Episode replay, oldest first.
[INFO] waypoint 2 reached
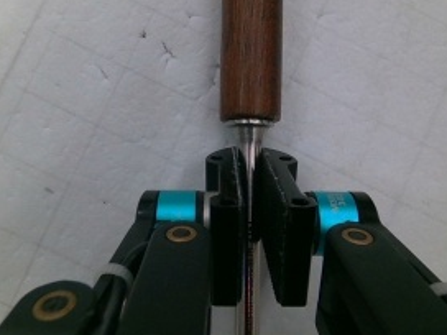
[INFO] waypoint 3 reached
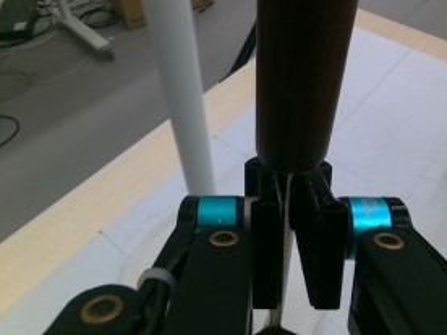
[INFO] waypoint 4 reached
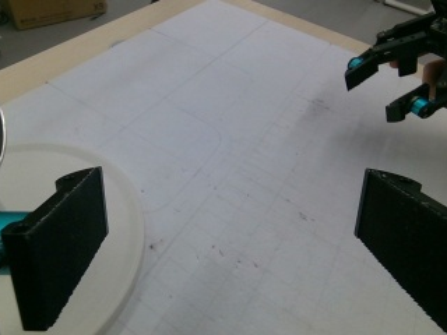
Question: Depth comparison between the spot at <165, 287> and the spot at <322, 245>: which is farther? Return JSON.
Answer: {"value": "spot at <322, 245>"}

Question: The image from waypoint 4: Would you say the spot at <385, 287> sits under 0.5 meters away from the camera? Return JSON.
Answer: {"value": true}

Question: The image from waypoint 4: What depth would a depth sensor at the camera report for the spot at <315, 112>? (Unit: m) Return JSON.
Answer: {"value_m": 0.419}

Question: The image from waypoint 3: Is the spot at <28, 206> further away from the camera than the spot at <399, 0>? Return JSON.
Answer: {"value": false}

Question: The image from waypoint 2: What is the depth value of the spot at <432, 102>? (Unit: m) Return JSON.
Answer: {"value_m": 0.117}

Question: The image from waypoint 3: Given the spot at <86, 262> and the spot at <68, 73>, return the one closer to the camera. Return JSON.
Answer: {"value": "spot at <86, 262>"}

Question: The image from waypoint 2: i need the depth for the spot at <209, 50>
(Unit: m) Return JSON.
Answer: {"value_m": 0.110}

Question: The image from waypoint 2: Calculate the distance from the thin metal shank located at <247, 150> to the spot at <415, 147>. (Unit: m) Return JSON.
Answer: {"value_m": 0.062}

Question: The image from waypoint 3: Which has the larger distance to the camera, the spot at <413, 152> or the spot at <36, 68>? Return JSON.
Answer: {"value": "spot at <36, 68>"}

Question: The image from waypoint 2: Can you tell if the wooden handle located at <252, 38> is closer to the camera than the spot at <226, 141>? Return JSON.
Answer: {"value": true}

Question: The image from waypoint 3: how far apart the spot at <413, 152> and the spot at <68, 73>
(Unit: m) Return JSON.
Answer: {"value_m": 1.649}

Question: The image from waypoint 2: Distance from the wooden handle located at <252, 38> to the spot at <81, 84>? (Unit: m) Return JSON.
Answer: {"value_m": 0.054}

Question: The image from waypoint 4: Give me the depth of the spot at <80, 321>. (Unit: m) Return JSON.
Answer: {"value_m": 0.195}

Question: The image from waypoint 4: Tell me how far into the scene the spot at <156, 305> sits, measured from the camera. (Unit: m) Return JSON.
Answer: {"value_m": 0.222}

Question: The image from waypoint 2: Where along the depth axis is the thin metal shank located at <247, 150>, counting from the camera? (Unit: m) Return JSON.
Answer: {"value_m": 0.090}

